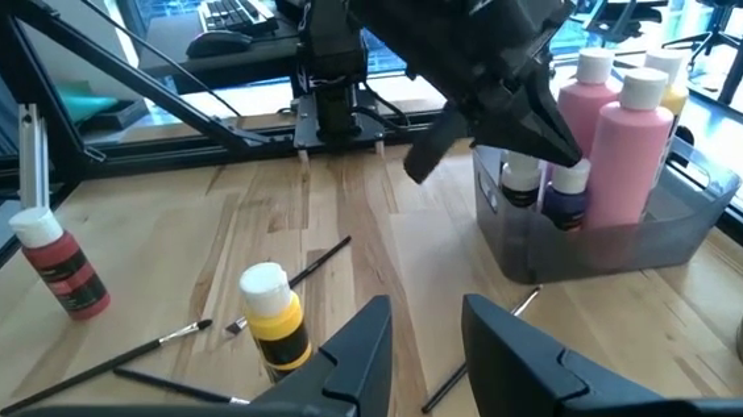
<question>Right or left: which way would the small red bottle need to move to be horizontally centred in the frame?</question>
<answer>Right</answer>
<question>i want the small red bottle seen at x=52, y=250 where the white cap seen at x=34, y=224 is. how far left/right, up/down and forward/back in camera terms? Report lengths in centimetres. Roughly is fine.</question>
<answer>0 centimeters left / 2 centimeters up / 1 centimeter back</answer>
